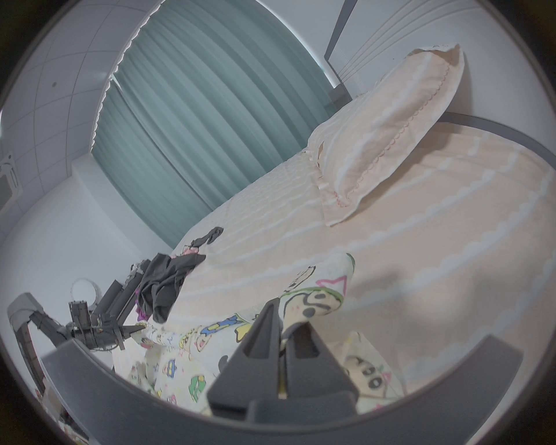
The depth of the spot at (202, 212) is 179 cm.
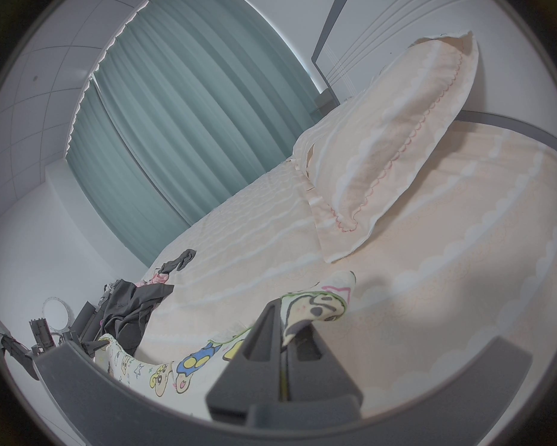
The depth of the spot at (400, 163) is 16 cm.
